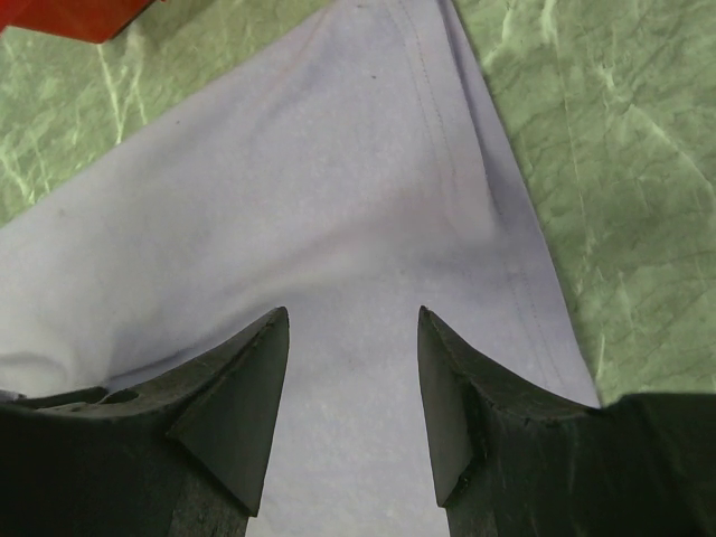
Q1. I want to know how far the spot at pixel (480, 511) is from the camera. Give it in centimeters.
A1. 7.1 cm.

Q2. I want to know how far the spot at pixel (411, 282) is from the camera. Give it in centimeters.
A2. 21.5 cm.

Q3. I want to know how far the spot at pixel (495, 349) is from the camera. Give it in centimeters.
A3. 20.7 cm.

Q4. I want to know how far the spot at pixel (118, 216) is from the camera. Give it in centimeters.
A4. 27.4 cm.

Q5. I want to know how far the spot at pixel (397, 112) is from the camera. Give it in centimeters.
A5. 20.1 cm.

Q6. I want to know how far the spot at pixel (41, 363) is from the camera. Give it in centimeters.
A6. 33.0 cm.

